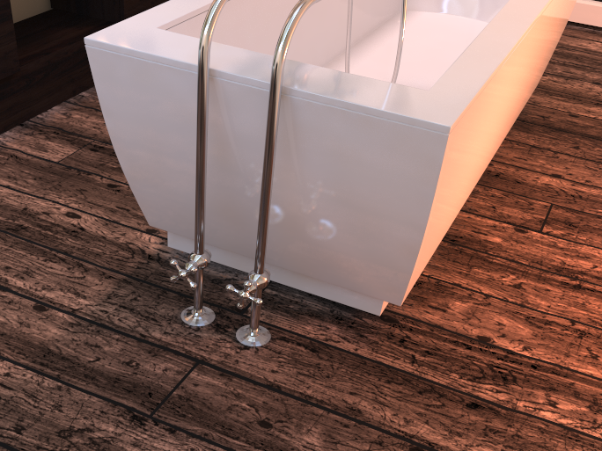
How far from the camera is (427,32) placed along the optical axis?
3.10 metres

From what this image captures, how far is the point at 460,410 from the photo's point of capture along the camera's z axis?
5.80 feet

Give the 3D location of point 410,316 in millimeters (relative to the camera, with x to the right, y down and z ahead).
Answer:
(286, 239, 2036)

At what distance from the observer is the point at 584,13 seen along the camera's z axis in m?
4.30

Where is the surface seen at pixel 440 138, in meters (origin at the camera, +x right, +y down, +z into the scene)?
(0.25, -0.16, 1.45)

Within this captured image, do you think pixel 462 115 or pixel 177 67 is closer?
pixel 462 115

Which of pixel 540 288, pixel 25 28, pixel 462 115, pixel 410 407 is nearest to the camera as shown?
pixel 462 115

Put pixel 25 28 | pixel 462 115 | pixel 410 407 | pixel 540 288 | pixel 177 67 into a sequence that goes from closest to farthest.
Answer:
pixel 462 115, pixel 177 67, pixel 410 407, pixel 540 288, pixel 25 28

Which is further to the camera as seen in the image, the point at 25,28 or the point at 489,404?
the point at 25,28

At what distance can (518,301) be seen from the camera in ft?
7.01

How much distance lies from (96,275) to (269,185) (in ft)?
2.26

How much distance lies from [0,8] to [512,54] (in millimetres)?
1610

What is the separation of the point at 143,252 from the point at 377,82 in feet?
3.00

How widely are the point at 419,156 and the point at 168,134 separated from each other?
23.1 inches

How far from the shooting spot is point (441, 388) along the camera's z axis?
1.82 m

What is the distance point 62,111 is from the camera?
2.91 meters

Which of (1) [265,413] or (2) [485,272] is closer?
(1) [265,413]

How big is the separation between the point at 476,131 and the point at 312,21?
3.17 ft

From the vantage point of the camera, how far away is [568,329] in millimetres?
2055

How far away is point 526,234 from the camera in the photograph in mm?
2442

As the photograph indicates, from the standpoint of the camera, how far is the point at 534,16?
206cm

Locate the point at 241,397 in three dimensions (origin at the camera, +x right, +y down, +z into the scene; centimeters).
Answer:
(-13, 39, 173)

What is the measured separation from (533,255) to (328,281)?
729mm
